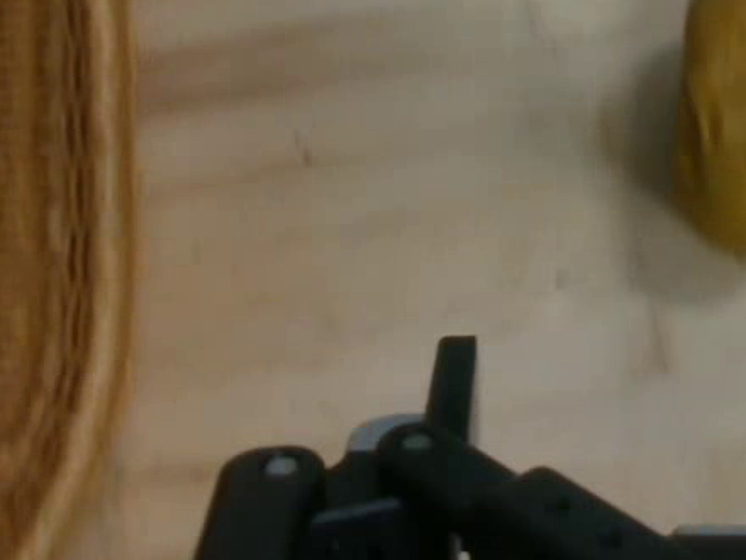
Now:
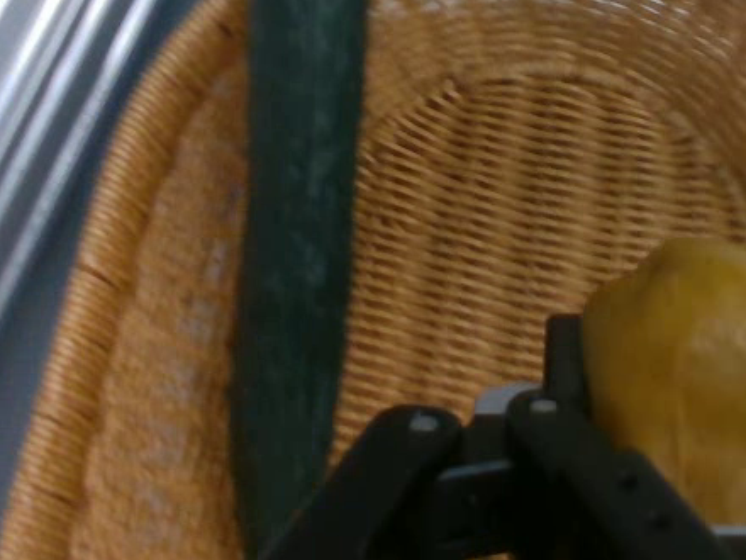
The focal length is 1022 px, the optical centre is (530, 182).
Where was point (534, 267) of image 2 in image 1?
out of view
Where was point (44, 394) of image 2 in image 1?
out of view
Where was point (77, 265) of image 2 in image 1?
out of view
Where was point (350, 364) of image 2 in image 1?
out of view
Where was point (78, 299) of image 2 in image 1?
out of view
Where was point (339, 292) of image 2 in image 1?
out of view
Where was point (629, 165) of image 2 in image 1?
out of view
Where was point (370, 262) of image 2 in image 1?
out of view
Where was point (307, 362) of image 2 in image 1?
out of view
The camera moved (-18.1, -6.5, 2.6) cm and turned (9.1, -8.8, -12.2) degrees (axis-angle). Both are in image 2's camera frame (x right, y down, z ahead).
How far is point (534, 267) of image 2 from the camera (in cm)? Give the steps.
In image 1: out of view, so can't triangulate
Depth ≈ 38.0 cm
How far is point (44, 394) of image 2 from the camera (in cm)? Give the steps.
In image 1: out of view, so can't triangulate
Depth ≈ 30.9 cm
